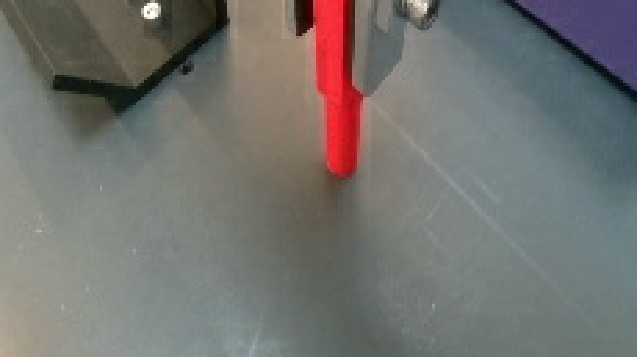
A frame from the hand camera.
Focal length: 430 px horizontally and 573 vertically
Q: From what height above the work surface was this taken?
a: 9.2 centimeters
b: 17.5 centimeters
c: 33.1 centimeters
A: b
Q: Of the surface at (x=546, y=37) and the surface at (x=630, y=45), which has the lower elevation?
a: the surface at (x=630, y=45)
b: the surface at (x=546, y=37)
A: b
